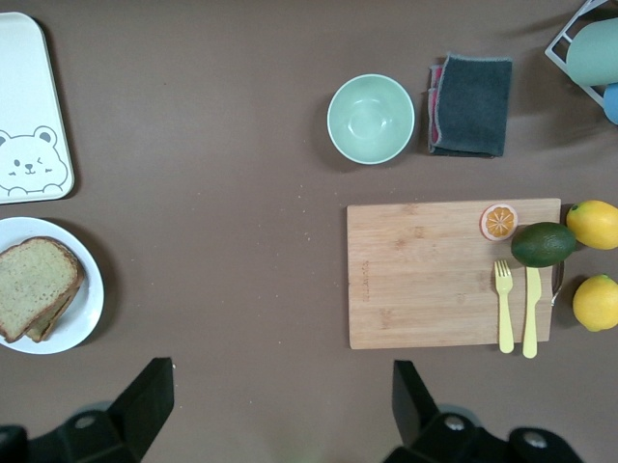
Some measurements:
**Question:** Suppose a sheet of paper hides the photo's left half. Would most of the cutting board located at (421,258) be hidden?
[1] yes
[2] no
**Answer:** 2

**Question:** To group a napkin with the cutting board located at (421,258), which side of the photo, left or right, should it be placed on?
[1] right
[2] left
**Answer:** 1

**Question:** Left or right: which direction should I push the plate located at (78,322) to widen its gap from the photo's centre line?
[1] left
[2] right
**Answer:** 1

